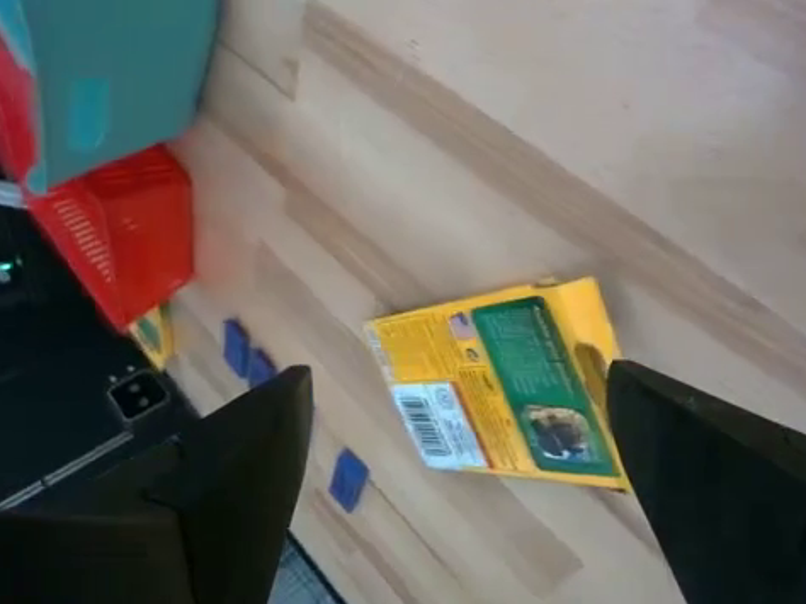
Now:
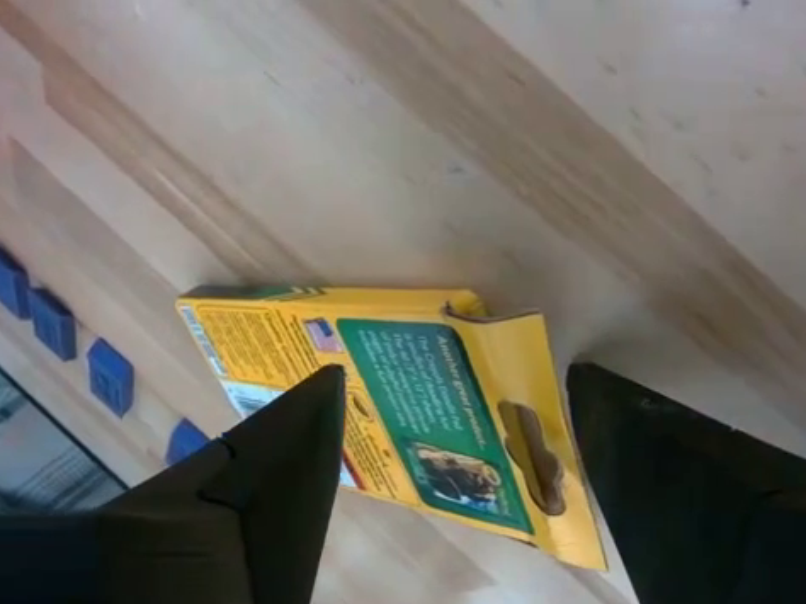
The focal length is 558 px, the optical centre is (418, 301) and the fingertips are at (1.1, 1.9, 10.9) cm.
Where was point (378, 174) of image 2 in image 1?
[471, 223]
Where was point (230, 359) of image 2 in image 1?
[398, 364]
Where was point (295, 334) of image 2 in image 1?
[443, 330]
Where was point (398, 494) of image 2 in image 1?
[518, 464]
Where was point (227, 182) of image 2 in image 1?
[385, 245]
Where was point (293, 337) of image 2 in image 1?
[442, 333]
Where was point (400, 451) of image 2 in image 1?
[517, 418]
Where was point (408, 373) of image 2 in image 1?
[517, 343]
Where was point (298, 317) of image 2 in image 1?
[445, 315]
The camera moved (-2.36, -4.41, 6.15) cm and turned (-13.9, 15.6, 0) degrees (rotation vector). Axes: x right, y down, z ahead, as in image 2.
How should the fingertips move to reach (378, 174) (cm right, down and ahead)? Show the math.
Same point in image 1: (471, 223)
Lens distortion: small
Without the rotation = (471, 223) rotated by (13.9, -15.6, 0) degrees = (315, 74)
Parallax in y = 74 − 174 = -100 px
Pixels from centre = 74 − 301 = -227 px
Depth = (focal length × move down − pixels from centre × move ahead) / parallax = (558 × (-4.41) − (-227) × 6.15) / (-100) = (-2460.78 − (-1396.05)) / (-100) = -1064.73 / (-100) = 10.6 cm
Right of the camera = (x − centre x) × depth / focal length = (378 − 418) × 10.6 / 558 = -0.8 cm
Down from the camera = (y − centre y) × depth / focal length = (174 − 301) × 10.6 / 558 = -2.4 cm
Offset = (right, down, depth) − fingertips = (-0.8, -2.4, 10.6) − (1.1, 1.9, 10.9) = (-1.9, -4.3, -0.3) cm
If I closed now, would that point be between the fingertips? no
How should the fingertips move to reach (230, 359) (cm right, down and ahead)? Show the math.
Same point in image 1: (398, 364)
Lens distortion: small
Without the rotation = (398, 364) rotated by (13.9, -15.6, 0) degrees = (239, 227)
Parallax in y = 227 − 359 = -132 px
Pixels from centre = 227 − 301 = -74 px
Depth = (focal length × move down − pixels from centre × move ahead) / parallax = (558 × (-4.41) − (-74) × 6.15) / (-132) = (-2460.78 − (-455.1)) / (-132) = -2005.68 / (-132) = 15.2 cm
Right of the camera = (x − centre x) × depth / focal length = (230 − 418) × 15.2 / 558 = -5.1 cm
Down from the camera = (y − centre y) × depth / focal length = (359 − 301) × 15.2 / 558 = 1.6 cm
Offset = (right, down, depth) − fingertips = (-5.1, 1.6, 15.2) − (1.1, 1.9, 10.9) = (-6.2, -0.3, 4.3) cm
If I closed now, would that point be between the fingertips? no
